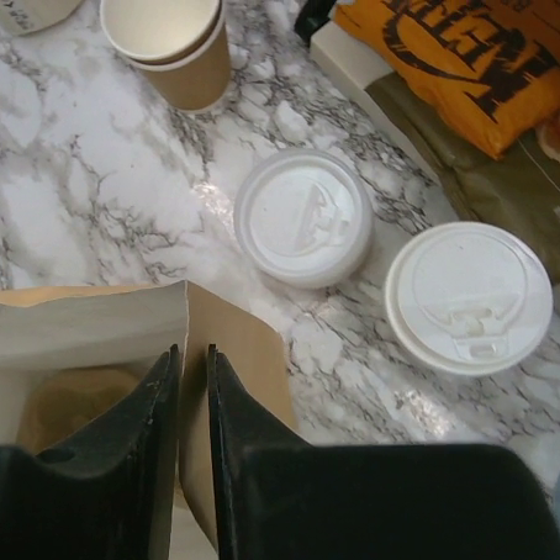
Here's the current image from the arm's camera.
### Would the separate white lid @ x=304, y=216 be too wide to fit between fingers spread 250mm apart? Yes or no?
No.

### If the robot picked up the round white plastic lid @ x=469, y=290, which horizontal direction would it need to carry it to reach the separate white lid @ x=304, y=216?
Left.

